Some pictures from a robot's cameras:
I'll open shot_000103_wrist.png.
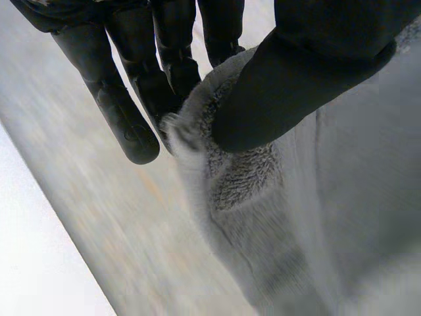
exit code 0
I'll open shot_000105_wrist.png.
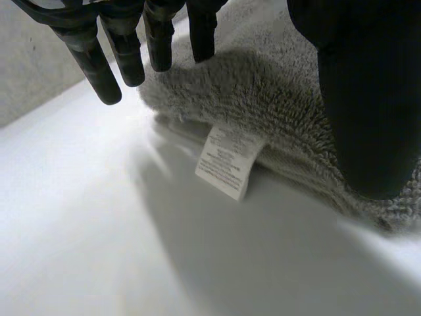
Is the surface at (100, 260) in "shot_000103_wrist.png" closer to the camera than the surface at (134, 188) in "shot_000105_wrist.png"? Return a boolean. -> false
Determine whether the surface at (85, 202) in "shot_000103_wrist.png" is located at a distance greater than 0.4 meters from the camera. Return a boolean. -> true
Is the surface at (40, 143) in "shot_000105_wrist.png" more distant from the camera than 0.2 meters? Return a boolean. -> true
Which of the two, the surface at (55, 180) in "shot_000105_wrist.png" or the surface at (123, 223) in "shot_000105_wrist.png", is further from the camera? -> the surface at (55, 180) in "shot_000105_wrist.png"
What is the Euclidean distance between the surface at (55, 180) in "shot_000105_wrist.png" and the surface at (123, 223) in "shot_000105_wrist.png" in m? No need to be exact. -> around 0.16 meters
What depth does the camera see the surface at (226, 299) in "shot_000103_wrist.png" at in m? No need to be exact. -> around 0.53 meters
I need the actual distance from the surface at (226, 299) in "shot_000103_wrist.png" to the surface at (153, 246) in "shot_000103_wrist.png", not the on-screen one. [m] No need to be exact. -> around 0.19 meters
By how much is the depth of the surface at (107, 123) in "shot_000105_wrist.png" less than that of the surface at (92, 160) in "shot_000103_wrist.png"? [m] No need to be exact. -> 0.17 meters
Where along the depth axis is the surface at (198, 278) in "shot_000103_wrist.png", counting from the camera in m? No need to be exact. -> around 0.55 meters
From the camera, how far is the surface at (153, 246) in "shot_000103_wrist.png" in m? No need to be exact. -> around 0.57 meters
